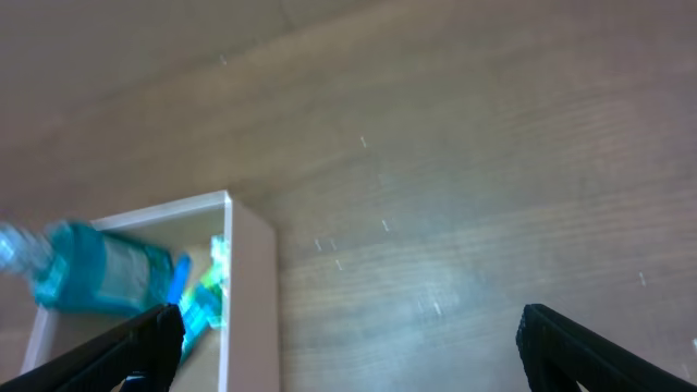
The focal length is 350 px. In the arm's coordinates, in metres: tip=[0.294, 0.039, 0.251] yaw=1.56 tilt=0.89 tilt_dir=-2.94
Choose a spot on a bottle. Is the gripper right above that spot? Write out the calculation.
Bottle: pixel (93, 271)
Going straight down, the gripper lands at: (414, 348)
Error right in the image ≈ -0.270 m
Error up in the image ≈ 0.057 m
Image right, in the arm's axes = (cos(yaw), sin(yaw)) = (cos(1.56), sin(1.56)) = (0.011, 1.000)
Image up, in the arm's axes = (-sin(yaw), cos(yaw)) = (-1.000, 0.011)
Move = error right · image right + error up · image up = -0.270 · (0.011, 1.000) + 0.057 · (-1.000, 0.011) = (-0.060, -0.269) m
New position = tip + move = (0.294, 0.039) + (-0.060, -0.269) = (0.234, -0.230) m
Distance to move = √((-0.060)² + (-0.269)²) = 0.276 m
Lined up (within 0.02 m)? 0.276 ≥ 0.02, so no
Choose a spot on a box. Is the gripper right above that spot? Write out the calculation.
Box: pixel (231, 364)
Going straight down, the gripper lands at: (414, 348)
Error right in the image ≈ -0.128 m
Error up in the image ≈ -0.014 m
Image right, in the arm's axes = (cos(yaw), sin(yaw)) = (cos(1.56), sin(1.56)) = (0.011, 1.000)
Image up, in the arm's axes = (-sin(yaw), cos(yaw)) = (-1.000, 0.011)
Move = error right · image right + error up · image up = -0.128 · (0.011, 1.000) + (-0.014) · (-1.000, 0.011) = (0.013, -0.128) m
New position = tip + move = (0.294, 0.039) + (0.013, -0.128) = (0.307, -0.089) m
Distance to move = √(0.013² + (-0.128)²) = 0.129 m
Lined up (within 0.02 m)? 0.129 ≥ 0.02, so no
